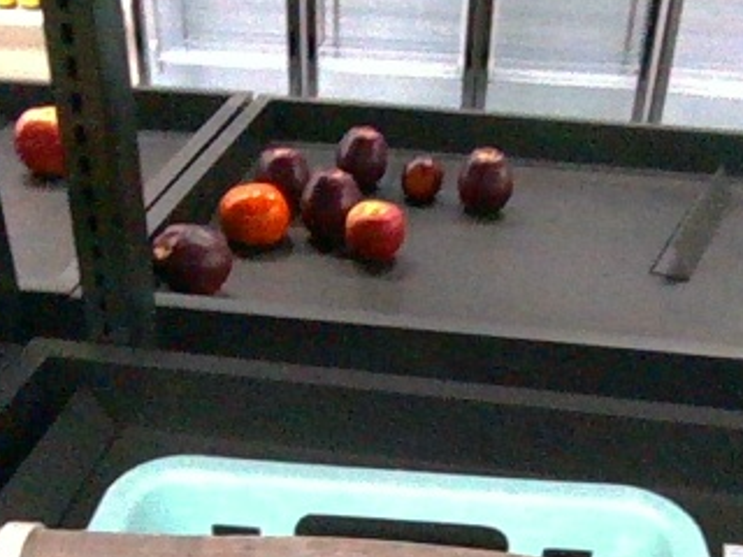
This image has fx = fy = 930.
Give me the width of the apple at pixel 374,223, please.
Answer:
My estimate is 0.073 m.
